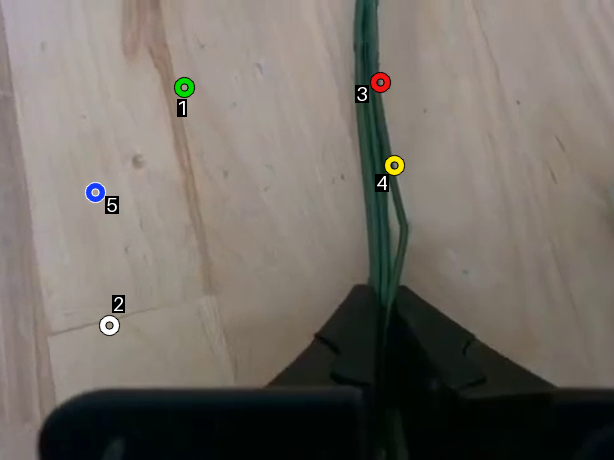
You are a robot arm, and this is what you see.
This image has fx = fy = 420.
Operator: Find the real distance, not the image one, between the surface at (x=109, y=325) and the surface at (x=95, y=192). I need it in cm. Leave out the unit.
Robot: 3.5
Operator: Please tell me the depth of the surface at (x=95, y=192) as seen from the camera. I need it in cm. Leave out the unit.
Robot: 11.4
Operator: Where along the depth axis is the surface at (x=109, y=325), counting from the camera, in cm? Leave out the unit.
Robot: 11.0
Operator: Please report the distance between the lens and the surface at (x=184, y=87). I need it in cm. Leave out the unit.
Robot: 11.5
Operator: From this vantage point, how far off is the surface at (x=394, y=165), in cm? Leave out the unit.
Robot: 10.6
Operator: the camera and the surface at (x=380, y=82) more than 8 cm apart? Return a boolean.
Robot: True
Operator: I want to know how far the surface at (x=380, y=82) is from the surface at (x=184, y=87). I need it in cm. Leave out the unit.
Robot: 5.3
